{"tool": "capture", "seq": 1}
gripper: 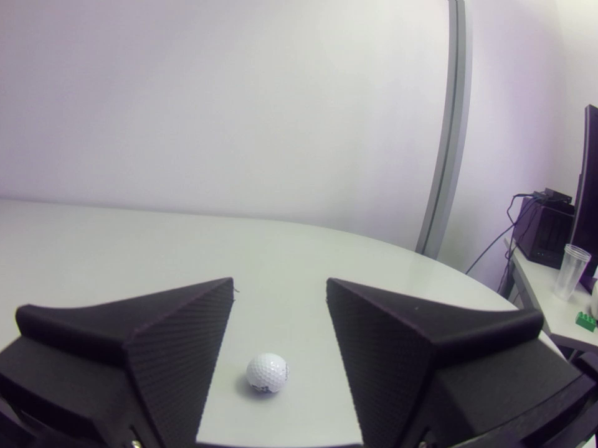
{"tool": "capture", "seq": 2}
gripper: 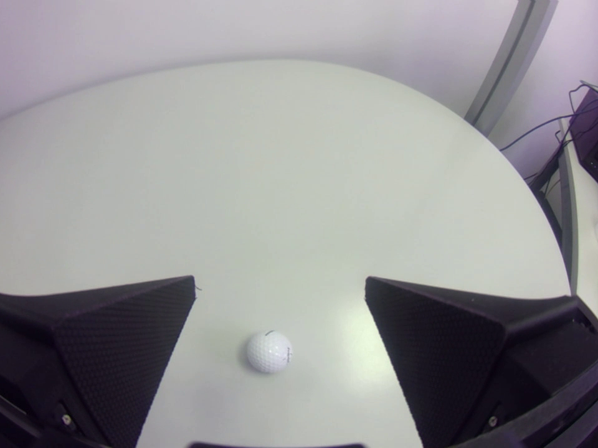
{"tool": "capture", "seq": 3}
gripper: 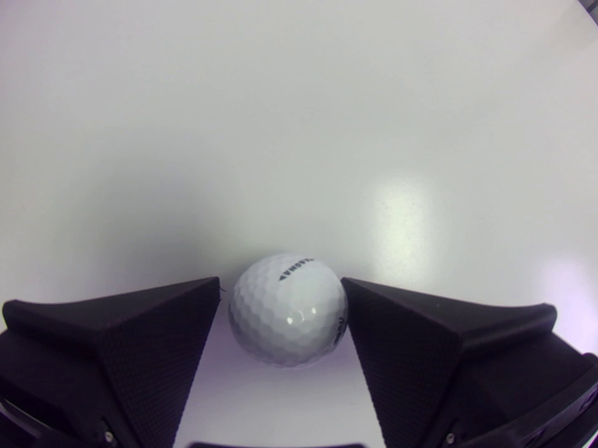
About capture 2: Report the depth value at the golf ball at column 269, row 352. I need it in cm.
23.7
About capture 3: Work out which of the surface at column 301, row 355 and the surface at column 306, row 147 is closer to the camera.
surface at column 301, row 355
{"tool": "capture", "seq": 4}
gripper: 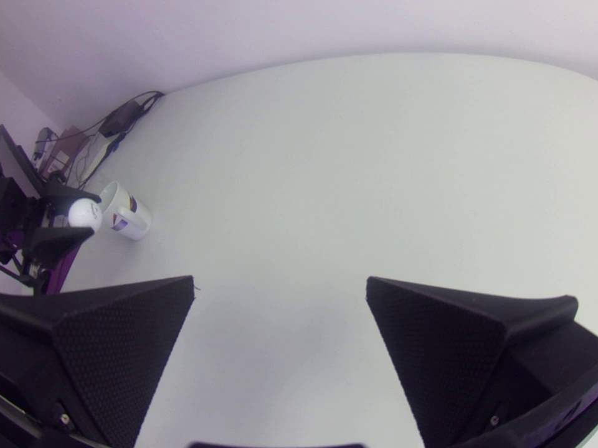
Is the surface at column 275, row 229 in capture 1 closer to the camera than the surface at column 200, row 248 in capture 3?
No
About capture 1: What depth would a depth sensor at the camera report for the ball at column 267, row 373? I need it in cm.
24.4
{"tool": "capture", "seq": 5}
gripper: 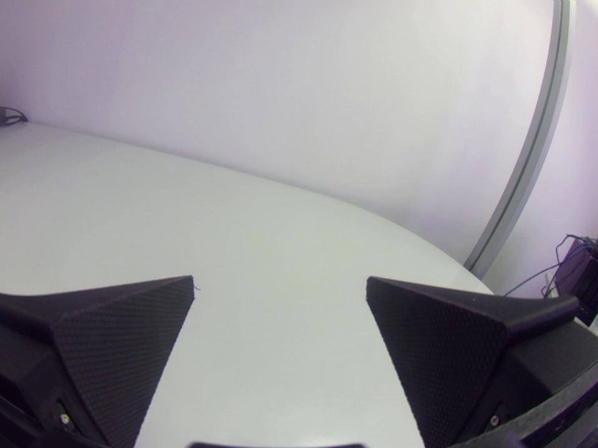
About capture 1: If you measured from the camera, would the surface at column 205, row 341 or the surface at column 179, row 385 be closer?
surface at column 179, row 385
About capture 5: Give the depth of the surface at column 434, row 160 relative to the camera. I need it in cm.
74.5
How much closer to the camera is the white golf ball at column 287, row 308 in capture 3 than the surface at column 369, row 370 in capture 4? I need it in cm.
14.4
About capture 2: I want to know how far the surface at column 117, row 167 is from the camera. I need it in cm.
37.5
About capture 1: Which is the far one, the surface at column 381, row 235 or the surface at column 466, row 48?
surface at column 381, row 235
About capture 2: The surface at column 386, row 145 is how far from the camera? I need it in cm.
43.4
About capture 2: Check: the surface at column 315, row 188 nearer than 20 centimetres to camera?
No
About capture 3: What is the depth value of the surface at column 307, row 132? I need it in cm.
12.7
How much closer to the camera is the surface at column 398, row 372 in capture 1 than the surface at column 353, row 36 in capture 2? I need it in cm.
47.1
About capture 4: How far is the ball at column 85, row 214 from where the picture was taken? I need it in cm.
24.5
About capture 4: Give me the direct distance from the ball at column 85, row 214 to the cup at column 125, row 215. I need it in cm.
19.6
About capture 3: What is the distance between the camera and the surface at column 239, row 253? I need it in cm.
12.4
